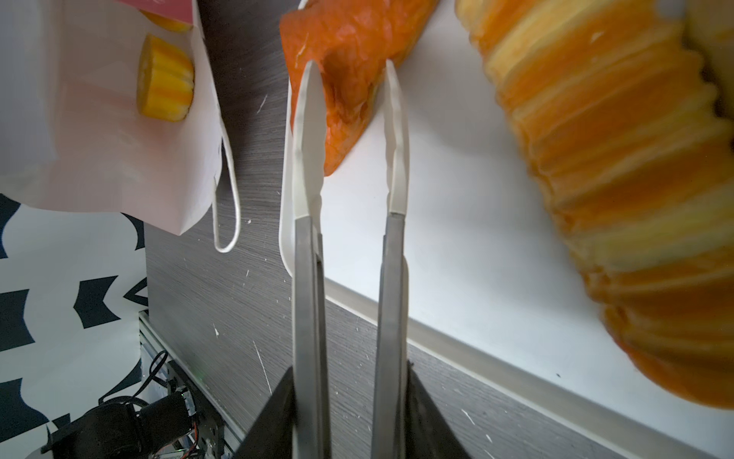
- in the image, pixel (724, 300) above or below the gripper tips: above
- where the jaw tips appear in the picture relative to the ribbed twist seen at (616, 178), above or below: below
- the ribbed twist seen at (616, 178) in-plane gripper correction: right by 3.6 inches, up by 2.5 inches
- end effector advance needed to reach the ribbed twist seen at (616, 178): 0.9 inches
